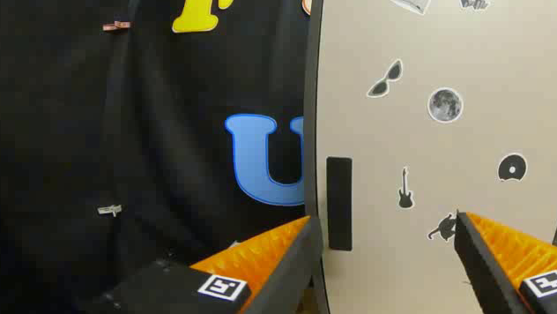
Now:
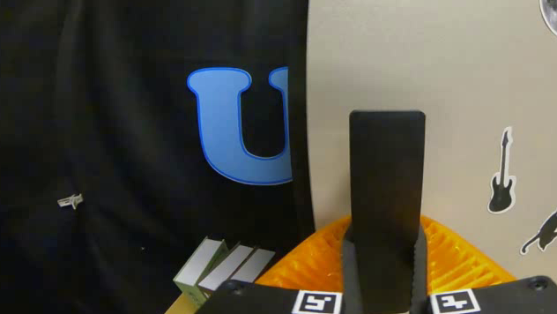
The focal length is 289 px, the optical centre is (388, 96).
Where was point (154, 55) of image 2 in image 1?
[196, 99]
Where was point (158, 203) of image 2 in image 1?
[192, 217]
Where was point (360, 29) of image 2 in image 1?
[337, 122]
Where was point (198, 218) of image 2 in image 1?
[229, 231]
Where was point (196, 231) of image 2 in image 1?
[223, 240]
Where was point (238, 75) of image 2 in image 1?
[266, 121]
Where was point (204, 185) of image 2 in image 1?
[236, 205]
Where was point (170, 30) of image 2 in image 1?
[210, 81]
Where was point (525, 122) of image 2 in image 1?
[425, 166]
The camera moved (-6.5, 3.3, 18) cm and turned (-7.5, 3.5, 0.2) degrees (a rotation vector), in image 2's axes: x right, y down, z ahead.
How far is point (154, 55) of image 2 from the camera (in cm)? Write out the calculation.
In image 1: (196, 99)
Lens distortion: too large to triangulate
Depth ≈ 51.9 cm
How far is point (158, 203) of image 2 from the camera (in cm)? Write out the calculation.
In image 1: (192, 217)
Lens distortion: too large to triangulate
Depth ≈ 51.7 cm
